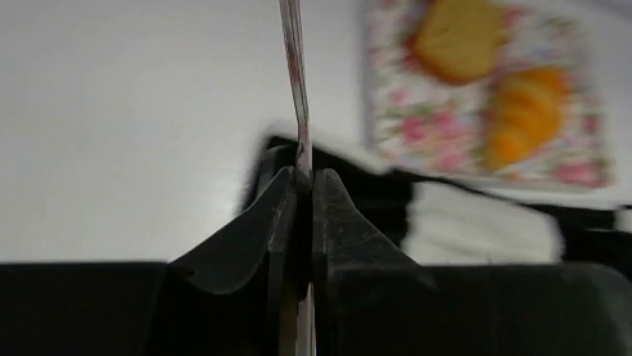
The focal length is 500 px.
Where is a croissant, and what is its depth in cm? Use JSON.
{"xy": [527, 104], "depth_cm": 50.9}
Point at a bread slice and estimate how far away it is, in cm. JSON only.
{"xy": [456, 43], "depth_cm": 52.6}
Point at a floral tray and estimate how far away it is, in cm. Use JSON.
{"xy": [428, 124], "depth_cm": 51.1}
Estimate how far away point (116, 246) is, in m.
0.363
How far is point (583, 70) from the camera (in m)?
0.626
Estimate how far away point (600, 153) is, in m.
0.581
